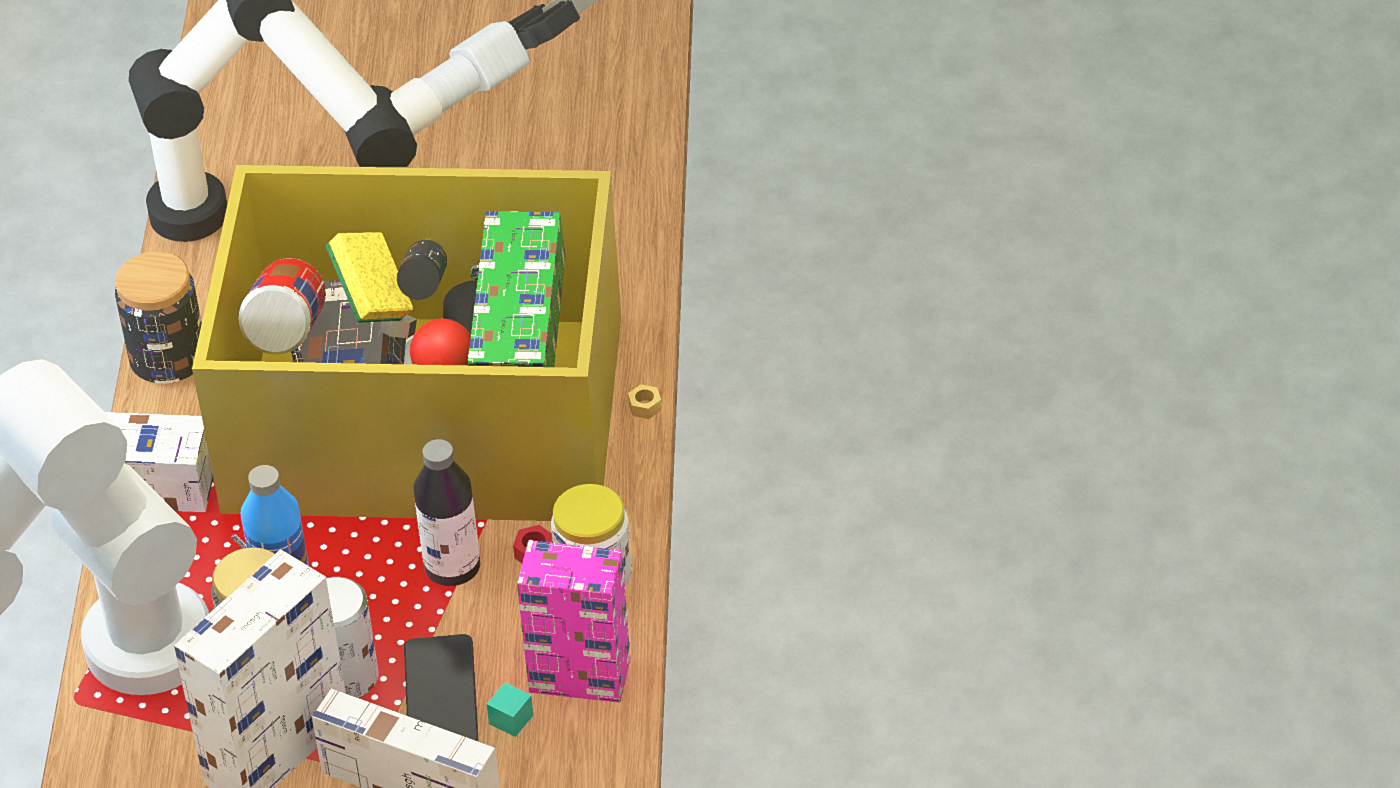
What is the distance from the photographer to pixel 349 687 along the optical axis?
363.3cm

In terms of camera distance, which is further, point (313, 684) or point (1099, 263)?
point (1099, 263)

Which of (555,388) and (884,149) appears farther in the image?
(884,149)

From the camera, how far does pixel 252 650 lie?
3433 mm

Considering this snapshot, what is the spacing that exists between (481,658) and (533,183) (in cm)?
52.0

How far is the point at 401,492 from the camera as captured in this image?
3.790 meters

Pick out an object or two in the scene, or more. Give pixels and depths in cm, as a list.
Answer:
- phone (442, 683): 365.4 cm
- jar (158, 316): 388.4 cm

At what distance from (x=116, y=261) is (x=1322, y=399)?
5.387 feet

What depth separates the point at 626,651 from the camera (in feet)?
11.961

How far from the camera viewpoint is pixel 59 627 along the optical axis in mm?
4557

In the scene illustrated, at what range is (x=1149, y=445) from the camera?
470.3 centimetres

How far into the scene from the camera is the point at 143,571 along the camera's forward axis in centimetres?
354.8

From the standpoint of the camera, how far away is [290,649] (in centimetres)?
348.9

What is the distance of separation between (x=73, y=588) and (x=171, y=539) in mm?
1092

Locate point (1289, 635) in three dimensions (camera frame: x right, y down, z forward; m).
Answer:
(0.724, 0.297, 4.479)

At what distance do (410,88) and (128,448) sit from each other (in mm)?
511

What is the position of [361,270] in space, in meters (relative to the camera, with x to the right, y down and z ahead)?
(-0.350, -0.128, 3.768)

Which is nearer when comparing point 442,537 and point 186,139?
point 442,537
